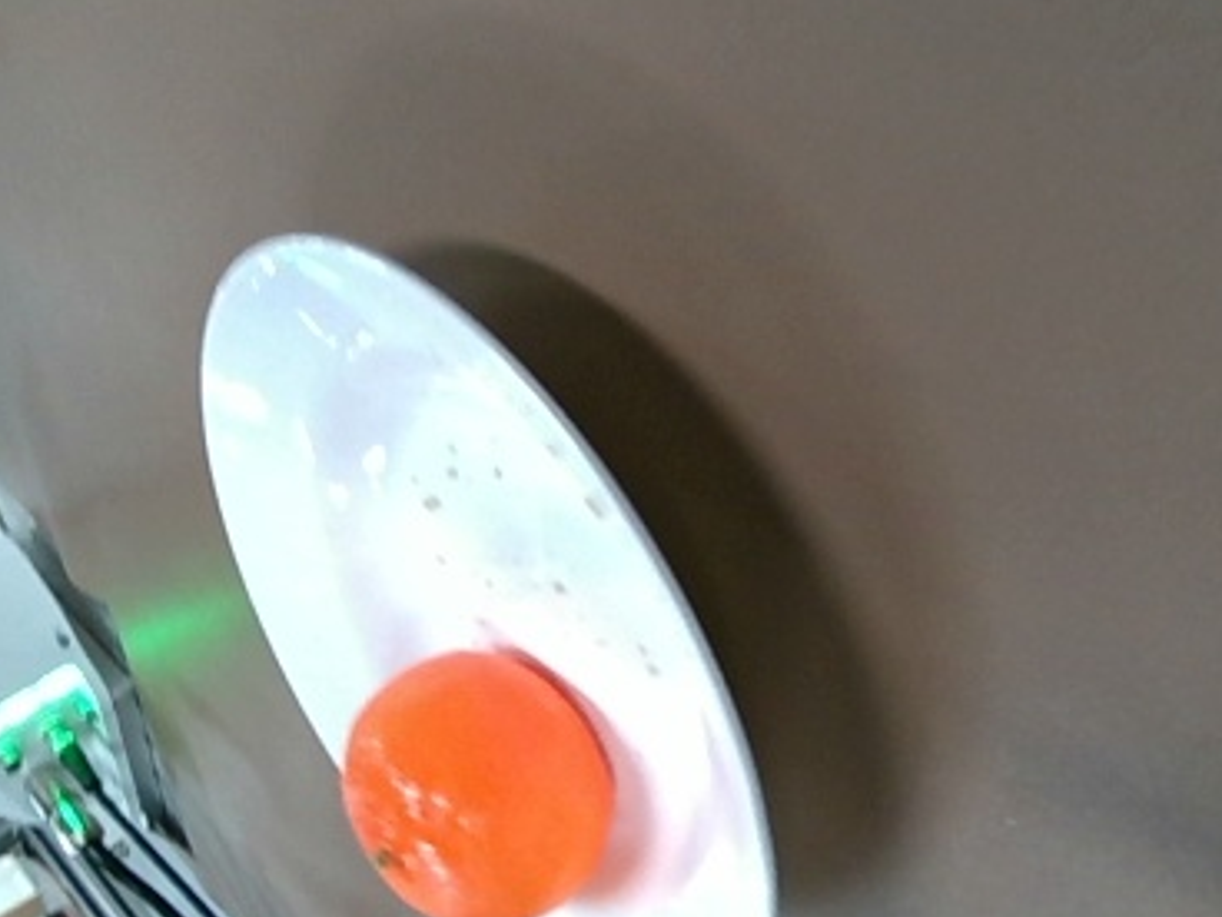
How long would a straight line from the plate at pixel <413, 503> to the orange at pixel <479, 785> be in inches? Number only.
Answer: 3.2
Determine the physical width of the orange at pixel <479, 785>. Answer in inches. Number only.
Answer: 2.6
What's the distance from my viewpoint to the orange at pixel <479, 785> in inches? Number only.
Answer: 12.1
How far away from the viewer does the plate at pixel <413, 503> sit in inches? Number only.
Answer: 13.6
